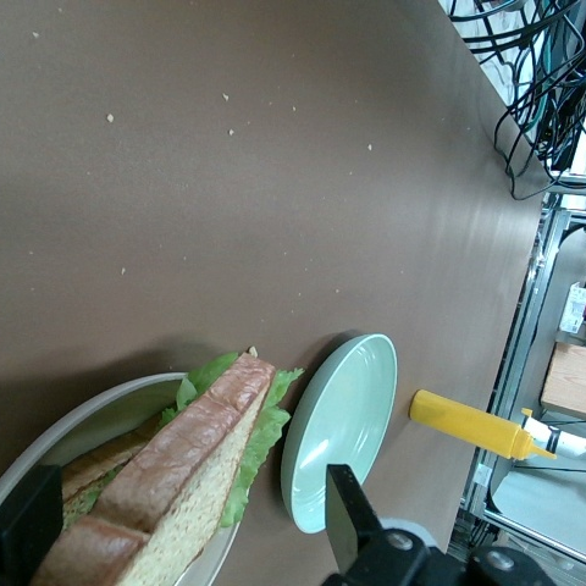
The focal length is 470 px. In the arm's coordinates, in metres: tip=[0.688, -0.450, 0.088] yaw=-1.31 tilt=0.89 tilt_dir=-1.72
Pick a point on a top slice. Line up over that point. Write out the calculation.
Top slice: pixel (186, 477)
Going straight down, the gripper lands at: (187, 471)
Offset right in the picture ≈ -0.003 m
Offset up in the picture ≈ 0.001 m
Picture right, in the arm's axes = (cos(yaw), sin(yaw)) = (cos(-1.31), sin(-1.31)) = (0.258, -0.966)
Picture up, in the arm's axes = (-sin(yaw), cos(yaw)) = (0.966, 0.258)
Move = offset right · picture right + offset up · picture up = -0.003 · (0.258, -0.966) + 0.001 · (0.966, 0.258) = (0.000, 0.003) m
Goal = tip + move = (0.688, -0.450) + (0.000, 0.003) = (0.688, -0.447) m
Distance to move = √(0.000² + 0.003²) = 0.003 m
Lined up already (within 0.02 m)? 0.003 < 0.02, so yes
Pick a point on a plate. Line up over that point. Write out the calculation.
Plate: pixel (64, 432)
Going straight down, the gripper lands at: (187, 471)
Offset right in the picture ≈ -0.006 m
Offset up in the picture ≈ -0.019 m (as if seen from straight overhead; perspective puts the point's pixel above the landing spot)
Picture right, in the arm's axes = (cos(yaw), sin(yaw)) = (cos(-1.31), sin(-1.31)) = (0.258, -0.966)
Picture up, in the arm's axes = (-sin(yaw), cos(yaw)) = (0.966, 0.258)
Move = offset right · picture right + offset up · picture up = -0.006 · (0.258, -0.966) + (-0.019) · (0.966, 0.258) = (-0.020, 0.001) m
Goal = tip + move = (0.688, -0.450) + (-0.020, 0.001) = (0.668, -0.449) m
Distance to move = √((-0.020)² + 0.001²) = 0.02002 m
Lined up already (within 0.02 m)? 0.02002 ≥ 0.02, so no
